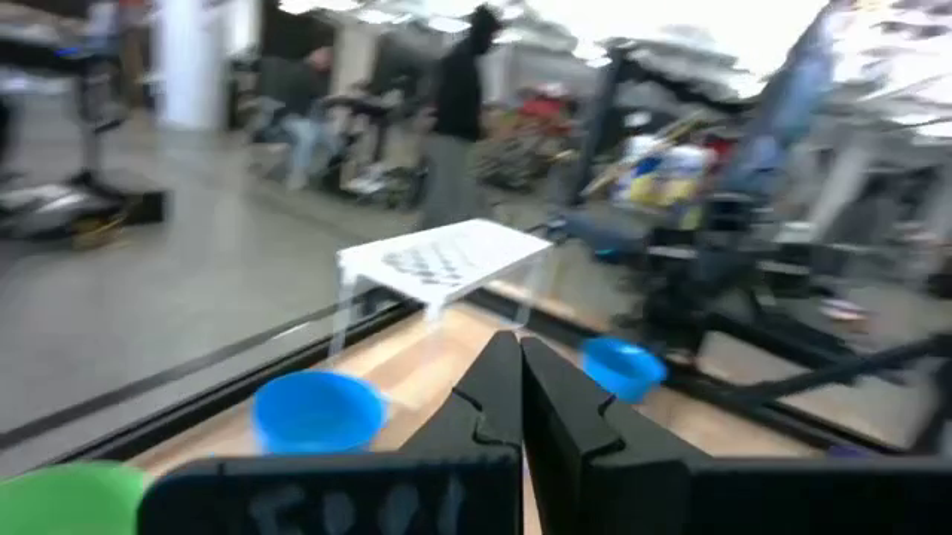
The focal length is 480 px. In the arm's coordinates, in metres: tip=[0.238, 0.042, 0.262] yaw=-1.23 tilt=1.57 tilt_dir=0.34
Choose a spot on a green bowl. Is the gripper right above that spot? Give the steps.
Green bowl: pixel (70, 498)
Spot straight below the gripper: below the picture
Offset right in the picture ≈ -0.240 m
Offset up in the picture ≈ 0.154 m
Picture right, in the arm's axes = (cos(yaw), sin(yaw)) = (cos(-1.23), sin(-1.23)) = (0.334, -0.942)
Picture up, in the arm's axes = (-sin(yaw), cos(yaw)) = (0.942, 0.334)
Move = offset right × picture right + offset up × picture up = -0.240 × (0.334, -0.942) + 0.154 × (0.942, 0.334) = (0.065, 0.278) m
New position = tip + move = (0.238, 0.042) + (0.065, 0.278) = (0.303, 0.320) m
Distance to move = √(0.065² + 0.278²) = 0.285 m
Lined up (within 0.02 m)? 0.285 ≥ 0.02, so no
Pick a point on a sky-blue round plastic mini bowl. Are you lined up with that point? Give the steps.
Sky-blue round plastic mini bowl: pixel (319, 409)
Spot straight below the gripper: below the picture
Offset right in the picture ≈ -0.115 m
Offset up in the picture ≈ 0.294 m
Picture right, in the arm's axes = (cos(yaw), sin(yaw)) = (cos(-1.23), sin(-1.23)) = (0.334, -0.942)
Picture up, in the arm's axes = (-sin(yaw), cos(yaw)) = (0.942, 0.334)
Move = offset right × picture right + offset up × picture up = -0.115 × (0.334, -0.942) + 0.294 × (0.942, 0.334) = (0.239, 0.207) m
New position = tip + move = (0.238, 0.042) + (0.239, 0.207) = (0.477, 0.249) m
Distance to move = √(0.239² + 0.207²) = 0.316 m
Lined up (within 0.02 m)? 0.316 ≥ 0.02, so no
